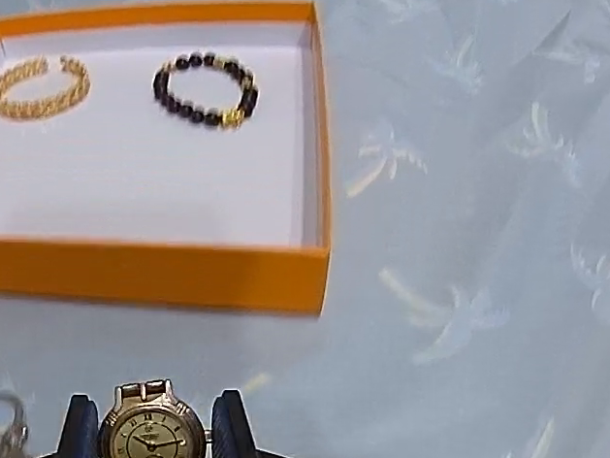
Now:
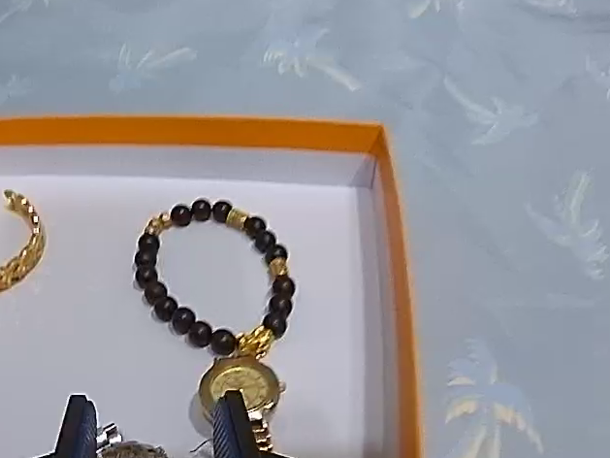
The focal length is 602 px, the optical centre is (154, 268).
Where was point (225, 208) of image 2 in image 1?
[211, 58]
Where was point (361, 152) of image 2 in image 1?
[301, 21]
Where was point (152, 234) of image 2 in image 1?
[164, 73]
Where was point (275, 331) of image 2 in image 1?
[245, 113]
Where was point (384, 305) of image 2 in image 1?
[315, 97]
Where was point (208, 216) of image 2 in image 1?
[200, 64]
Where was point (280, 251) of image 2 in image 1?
[248, 77]
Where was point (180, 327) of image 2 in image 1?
[183, 115]
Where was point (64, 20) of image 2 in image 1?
out of view
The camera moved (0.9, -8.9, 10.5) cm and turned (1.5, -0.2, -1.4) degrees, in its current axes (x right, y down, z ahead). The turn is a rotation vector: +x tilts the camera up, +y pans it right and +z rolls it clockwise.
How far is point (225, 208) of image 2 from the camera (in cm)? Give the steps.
Match in image 1: (211, 58)
Lens distortion: too large to triangulate
Estimated depth: about 22.8 cm
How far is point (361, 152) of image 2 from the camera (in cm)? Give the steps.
Match in image 1: (301, 21)
Lens distortion: too large to triangulate
Estimated depth: about 22.4 cm
